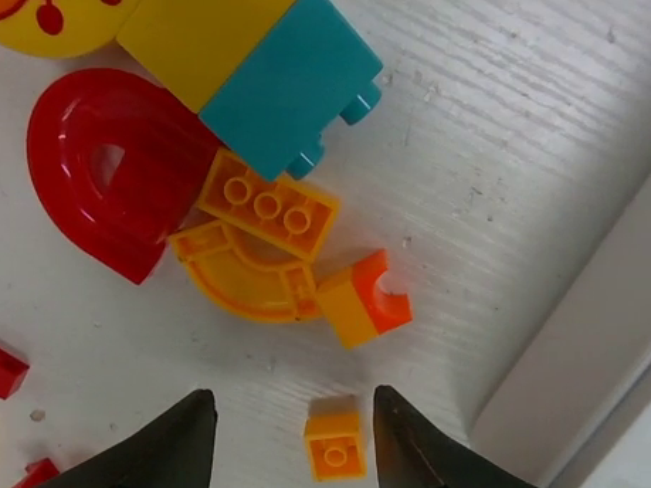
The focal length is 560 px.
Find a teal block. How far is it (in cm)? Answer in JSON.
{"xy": [312, 68], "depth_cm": 10.3}
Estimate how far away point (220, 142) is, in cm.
12.9
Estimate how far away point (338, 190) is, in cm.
14.1
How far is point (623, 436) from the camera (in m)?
0.106
